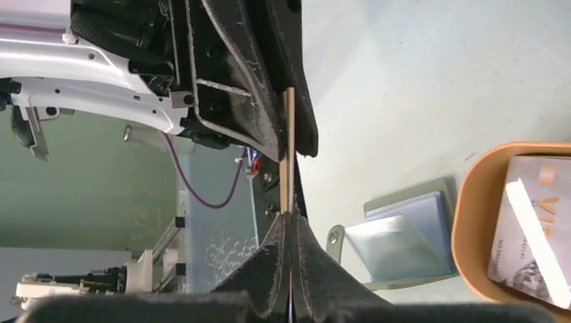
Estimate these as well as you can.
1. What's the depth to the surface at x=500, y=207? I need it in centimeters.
Approx. 26.0 cm.
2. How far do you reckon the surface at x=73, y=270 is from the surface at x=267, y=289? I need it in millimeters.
Approx. 2263 mm.
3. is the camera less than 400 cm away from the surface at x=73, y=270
Yes.
